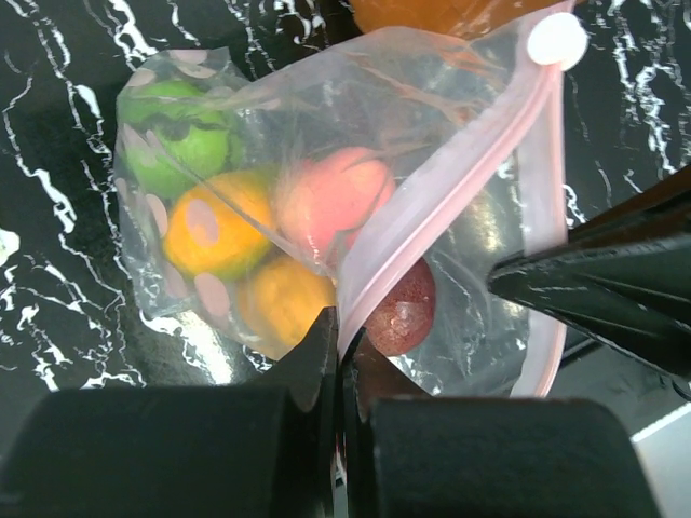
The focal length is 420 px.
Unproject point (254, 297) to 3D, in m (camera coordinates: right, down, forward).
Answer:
(-0.058, 0.022, 0.264)

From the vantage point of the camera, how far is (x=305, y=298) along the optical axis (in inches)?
9.85

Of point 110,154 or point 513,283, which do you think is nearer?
point 513,283

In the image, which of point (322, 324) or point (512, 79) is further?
point (512, 79)

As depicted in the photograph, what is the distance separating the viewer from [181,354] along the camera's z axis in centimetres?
36.3

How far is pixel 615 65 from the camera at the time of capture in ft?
1.377

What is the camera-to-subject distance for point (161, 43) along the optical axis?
0.332 m

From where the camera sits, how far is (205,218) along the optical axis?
9.90 inches

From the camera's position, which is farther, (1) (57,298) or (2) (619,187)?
(2) (619,187)

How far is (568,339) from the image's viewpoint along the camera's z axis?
0.454 meters

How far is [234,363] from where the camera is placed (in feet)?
1.226

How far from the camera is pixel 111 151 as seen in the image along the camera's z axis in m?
0.333

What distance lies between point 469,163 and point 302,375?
2.84 inches

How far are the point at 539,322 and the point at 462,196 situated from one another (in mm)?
117

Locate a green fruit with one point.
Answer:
(173, 140)

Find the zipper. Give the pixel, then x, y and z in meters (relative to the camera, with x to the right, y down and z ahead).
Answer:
(432, 205), at (0.021, -0.014, 0.103)

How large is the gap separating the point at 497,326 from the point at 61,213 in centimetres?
40.4

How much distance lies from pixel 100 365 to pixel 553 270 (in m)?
0.352

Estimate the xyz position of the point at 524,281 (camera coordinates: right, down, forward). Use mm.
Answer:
(74, 8, 176)
